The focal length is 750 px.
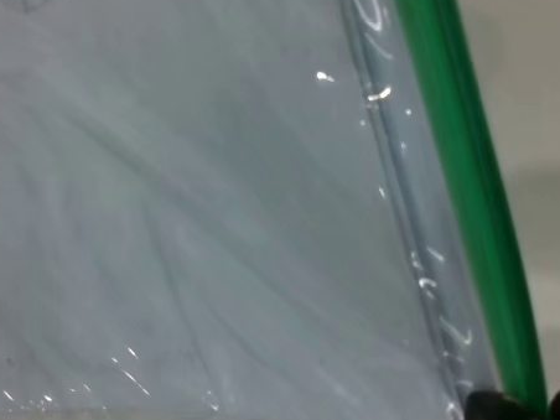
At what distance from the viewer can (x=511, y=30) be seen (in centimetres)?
19.6

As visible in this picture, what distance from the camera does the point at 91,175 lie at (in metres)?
0.224

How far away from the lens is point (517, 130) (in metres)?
0.195

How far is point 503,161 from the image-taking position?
196mm

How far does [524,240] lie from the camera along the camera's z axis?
0.637ft

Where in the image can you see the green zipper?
(463, 166)

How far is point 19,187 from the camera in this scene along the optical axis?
0.229m

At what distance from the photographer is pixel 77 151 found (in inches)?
8.86

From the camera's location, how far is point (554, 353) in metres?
0.192
